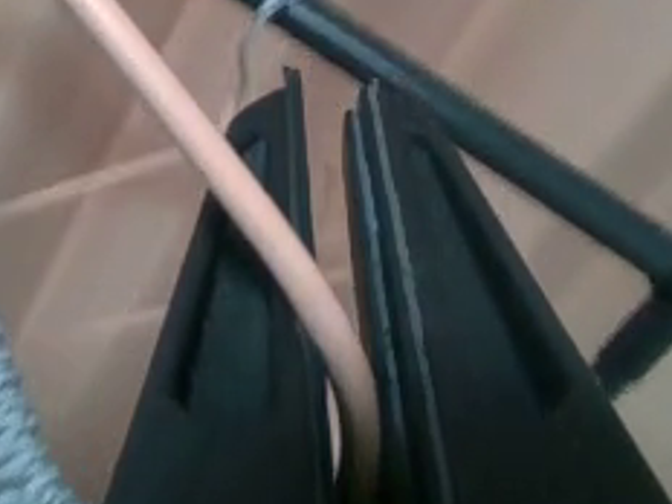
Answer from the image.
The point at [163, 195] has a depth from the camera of 77.2 cm.
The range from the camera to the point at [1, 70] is 71.2 cm.
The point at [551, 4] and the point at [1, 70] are 41.7 cm apart.
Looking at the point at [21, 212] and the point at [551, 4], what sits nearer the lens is the point at [551, 4].
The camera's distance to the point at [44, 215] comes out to 79.0 cm.
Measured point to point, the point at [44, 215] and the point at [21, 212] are 2.1 cm apart.
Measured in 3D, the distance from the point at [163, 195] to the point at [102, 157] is 5.9 cm.
